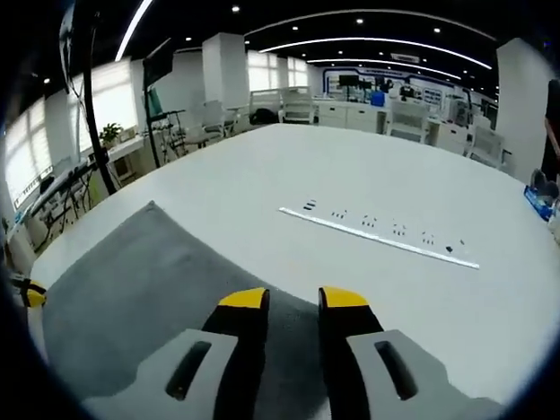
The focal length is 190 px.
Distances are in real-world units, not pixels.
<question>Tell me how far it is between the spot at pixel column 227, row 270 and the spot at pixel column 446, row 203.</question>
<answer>Around 13.8 inches, point to point.</answer>
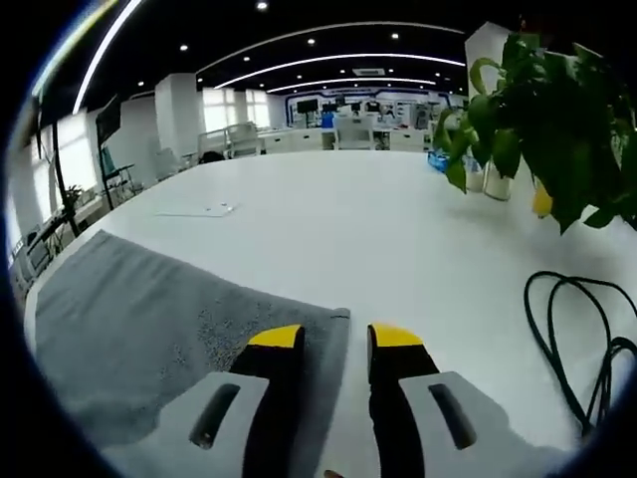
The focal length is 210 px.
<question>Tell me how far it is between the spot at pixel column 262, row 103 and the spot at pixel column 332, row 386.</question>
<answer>Around 280.0 inches, point to point.</answer>
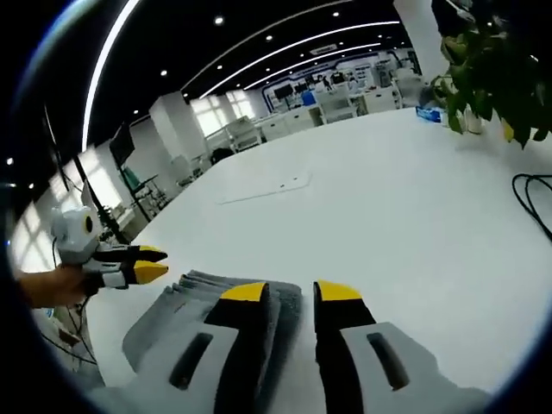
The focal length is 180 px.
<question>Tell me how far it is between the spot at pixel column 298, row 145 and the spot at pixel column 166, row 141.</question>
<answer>Around 175.0 inches, point to point.</answer>
